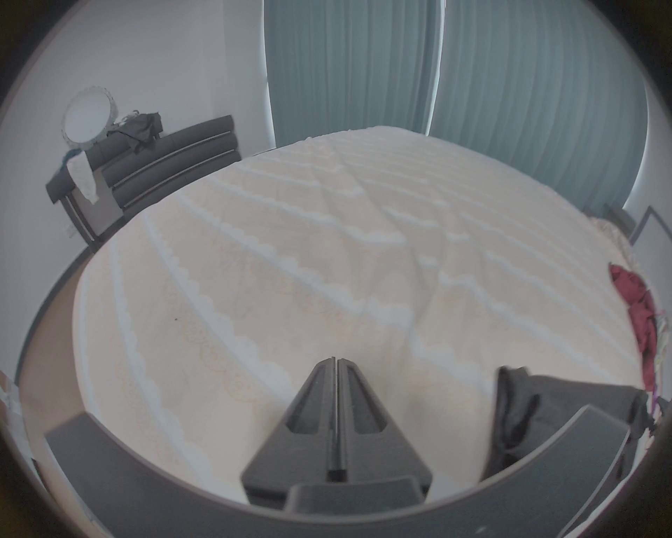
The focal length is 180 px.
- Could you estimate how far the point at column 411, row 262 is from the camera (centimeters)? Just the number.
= 16.2
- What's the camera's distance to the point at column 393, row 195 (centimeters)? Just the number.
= 26.0
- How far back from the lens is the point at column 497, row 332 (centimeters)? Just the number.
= 11.8
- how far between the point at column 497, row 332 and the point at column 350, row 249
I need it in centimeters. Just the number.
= 15.7
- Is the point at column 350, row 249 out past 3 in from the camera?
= Yes.
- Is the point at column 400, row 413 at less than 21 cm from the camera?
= Yes.
